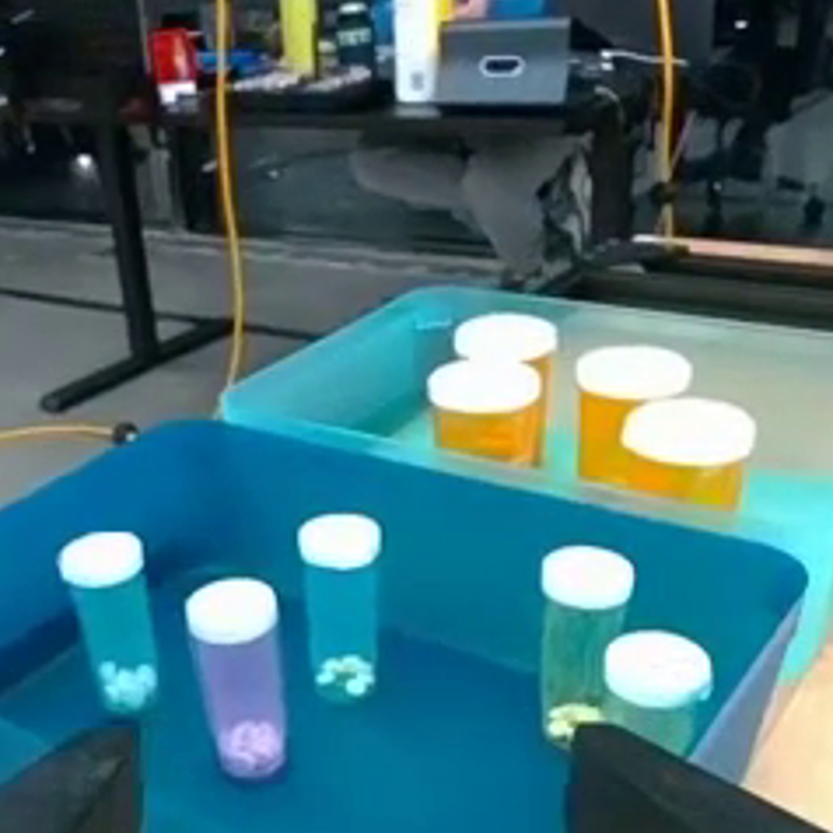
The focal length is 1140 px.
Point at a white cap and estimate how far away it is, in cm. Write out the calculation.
Pixel: (652, 659)
Endpoints: (607, 670), (712, 670)
Size in pixels = 712 − 607 = 105 px
Actual size ≈ 2.7 cm
Depth = focal length × actual size ÷ size in pixels = 1140 × 2.7 ÷ 105 = 29.3 cm
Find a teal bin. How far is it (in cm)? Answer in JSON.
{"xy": [421, 803], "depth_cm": 35.6}
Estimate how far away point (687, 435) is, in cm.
41.9
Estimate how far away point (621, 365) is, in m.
0.48
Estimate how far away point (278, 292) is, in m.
3.88
